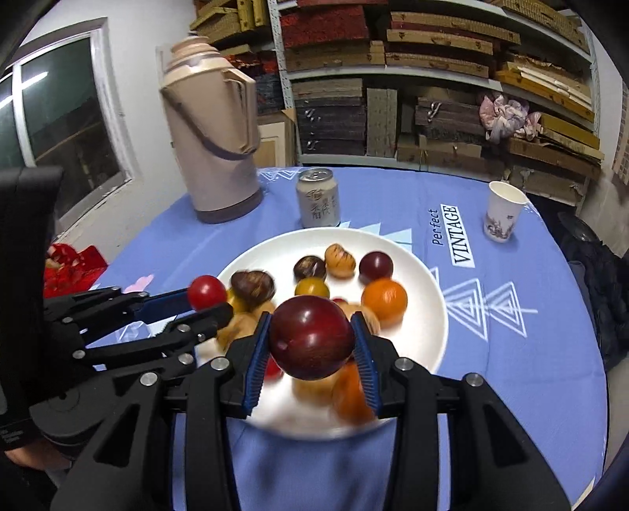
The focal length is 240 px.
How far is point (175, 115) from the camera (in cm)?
32.1
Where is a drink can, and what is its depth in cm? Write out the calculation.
Location: (317, 187)
Endpoints: (298, 199), (338, 196)
Span in the image = √((338 − 298)² + (199 − 196)²) = 40 px
Physical span ≈ 6.1 cm
Depth = focal length × physical span / span in the image = 240 × 6.1 / 40 = 36.6 cm
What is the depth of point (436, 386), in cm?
6.6
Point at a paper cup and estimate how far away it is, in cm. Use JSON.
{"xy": [507, 201], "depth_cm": 26.3}
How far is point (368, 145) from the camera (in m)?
1.225
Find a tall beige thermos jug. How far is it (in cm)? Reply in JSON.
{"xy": [210, 105], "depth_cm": 32.8}
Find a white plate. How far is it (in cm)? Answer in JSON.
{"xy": [420, 339], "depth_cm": 20.9}
